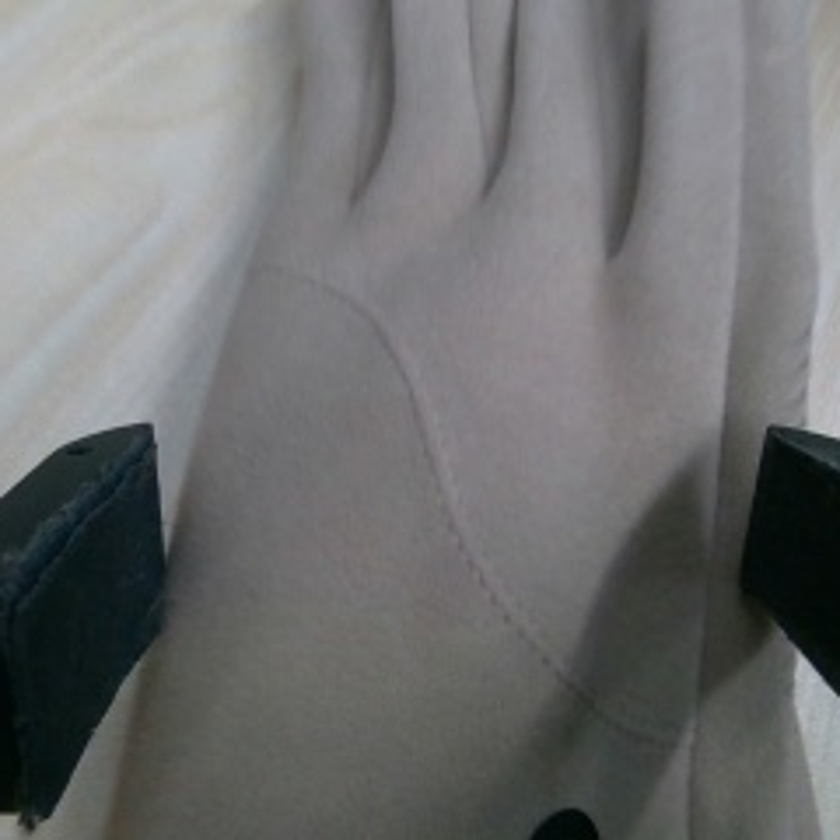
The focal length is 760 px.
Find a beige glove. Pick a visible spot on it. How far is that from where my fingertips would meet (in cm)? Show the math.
Where the fingertips would meet: at (453, 470), depth ≈ 11.4 cm
Beige glove: at (467, 652), depth ≈ 10.1 cm
Ahead = object depth - fingertip depth = 10.1 - 11.4 = -1.3 cm
Right of the fingertips ≈ 0.1 cm
Down from the fingertips ≈ 2.4 cm
Total distance = sqrt(ahead^2 + right^2 + down^2) = sqrt((-1.3)^2 + 0.1^2 + 2.4^2) = 2.7 cm
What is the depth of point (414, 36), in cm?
16.3
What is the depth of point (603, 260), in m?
0.145
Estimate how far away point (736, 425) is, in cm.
12.9
